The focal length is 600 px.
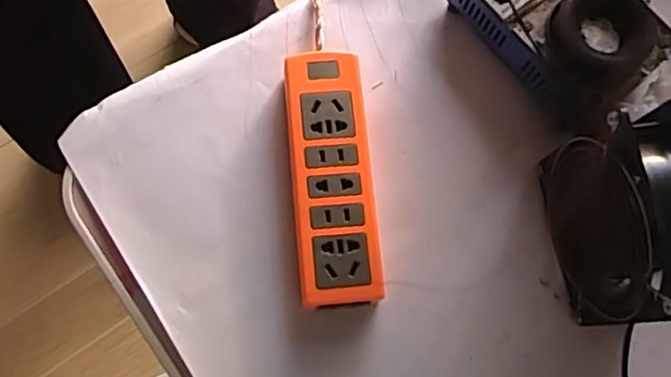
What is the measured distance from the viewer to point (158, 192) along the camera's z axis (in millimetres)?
427

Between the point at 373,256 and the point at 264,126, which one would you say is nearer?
the point at 373,256

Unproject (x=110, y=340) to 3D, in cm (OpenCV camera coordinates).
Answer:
(-33.3, 22.6, 89.2)

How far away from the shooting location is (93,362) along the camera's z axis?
2.889 ft

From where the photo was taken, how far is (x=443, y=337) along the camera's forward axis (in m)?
0.416

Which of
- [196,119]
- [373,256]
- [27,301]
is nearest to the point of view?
[373,256]

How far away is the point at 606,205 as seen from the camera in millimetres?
358

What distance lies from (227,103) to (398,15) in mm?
152

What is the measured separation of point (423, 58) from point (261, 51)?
0.126 m

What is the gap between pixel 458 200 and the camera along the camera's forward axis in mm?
440

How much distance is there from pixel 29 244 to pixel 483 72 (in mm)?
723

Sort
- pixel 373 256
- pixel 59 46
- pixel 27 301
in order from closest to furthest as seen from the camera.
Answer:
pixel 373 256 → pixel 59 46 → pixel 27 301

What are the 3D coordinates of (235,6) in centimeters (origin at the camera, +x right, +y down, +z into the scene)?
(-14.5, -26.3, 86.8)

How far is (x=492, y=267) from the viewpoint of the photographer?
431 mm

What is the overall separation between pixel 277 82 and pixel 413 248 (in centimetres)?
15.8

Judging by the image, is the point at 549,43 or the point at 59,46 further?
the point at 59,46

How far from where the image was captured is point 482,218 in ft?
1.437

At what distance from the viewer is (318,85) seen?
42.5cm

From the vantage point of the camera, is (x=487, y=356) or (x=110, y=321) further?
(x=110, y=321)

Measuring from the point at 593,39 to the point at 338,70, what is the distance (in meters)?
0.184

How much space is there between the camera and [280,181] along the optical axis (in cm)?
43.5

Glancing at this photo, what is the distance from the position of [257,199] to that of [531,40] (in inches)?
8.87

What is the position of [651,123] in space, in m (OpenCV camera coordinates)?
(0.185, -0.038, 0.356)
